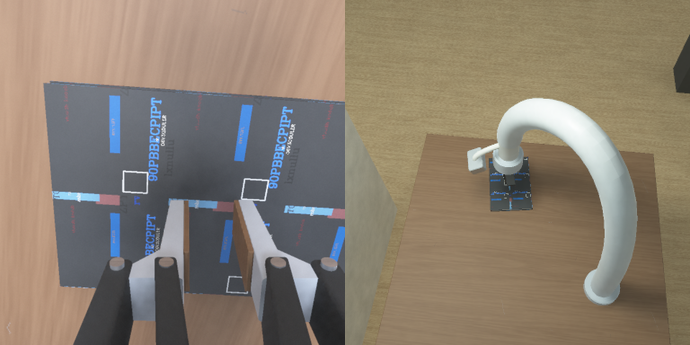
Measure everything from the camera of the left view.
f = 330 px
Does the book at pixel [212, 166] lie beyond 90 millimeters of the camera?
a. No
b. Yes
b
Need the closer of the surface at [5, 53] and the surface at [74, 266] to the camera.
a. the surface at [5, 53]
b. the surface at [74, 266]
a
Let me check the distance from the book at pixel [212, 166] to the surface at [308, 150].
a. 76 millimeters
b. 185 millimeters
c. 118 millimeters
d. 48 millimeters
d
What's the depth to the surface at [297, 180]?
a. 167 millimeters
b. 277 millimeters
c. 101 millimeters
a
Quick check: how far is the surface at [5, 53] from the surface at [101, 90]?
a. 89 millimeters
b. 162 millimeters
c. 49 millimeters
c
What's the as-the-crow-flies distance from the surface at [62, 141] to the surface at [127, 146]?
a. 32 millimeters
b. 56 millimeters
a
